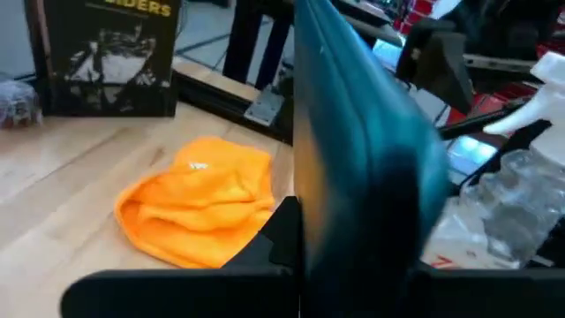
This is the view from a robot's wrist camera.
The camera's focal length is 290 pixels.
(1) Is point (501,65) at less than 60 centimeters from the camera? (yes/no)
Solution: yes
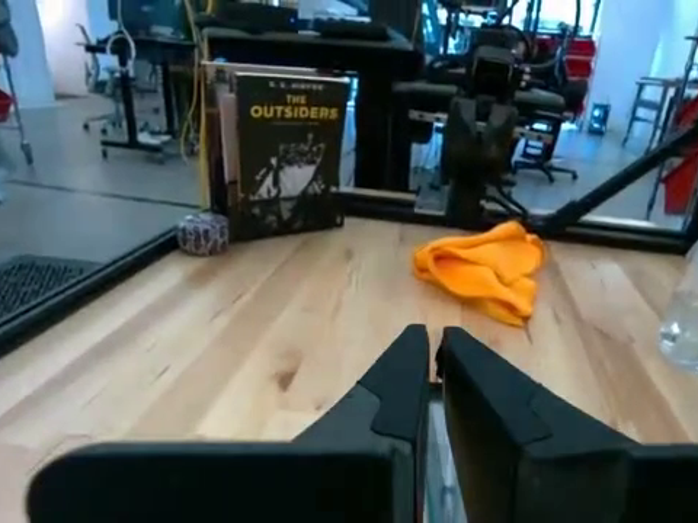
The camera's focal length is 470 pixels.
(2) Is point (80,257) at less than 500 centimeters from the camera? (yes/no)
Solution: yes
